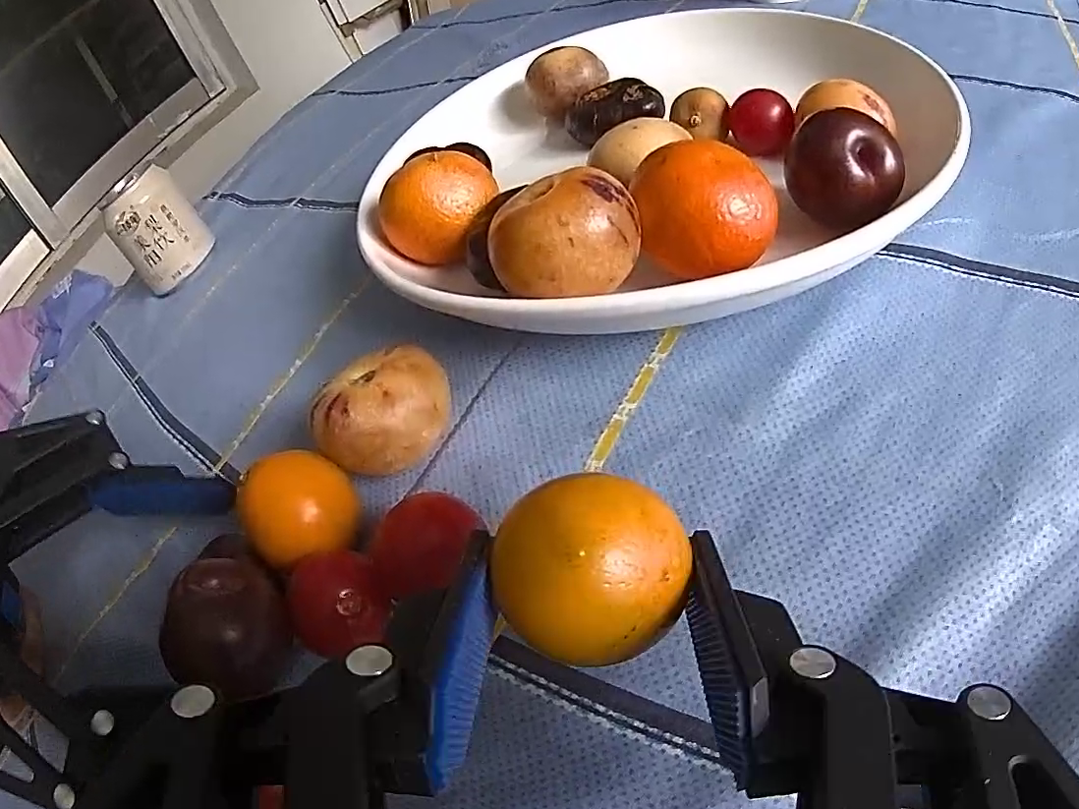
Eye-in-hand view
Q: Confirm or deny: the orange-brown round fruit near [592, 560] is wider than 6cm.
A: no
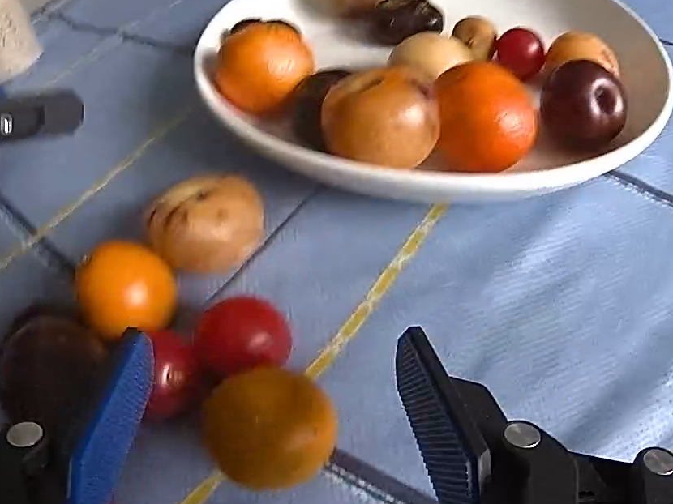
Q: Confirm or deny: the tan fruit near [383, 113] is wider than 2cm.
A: yes
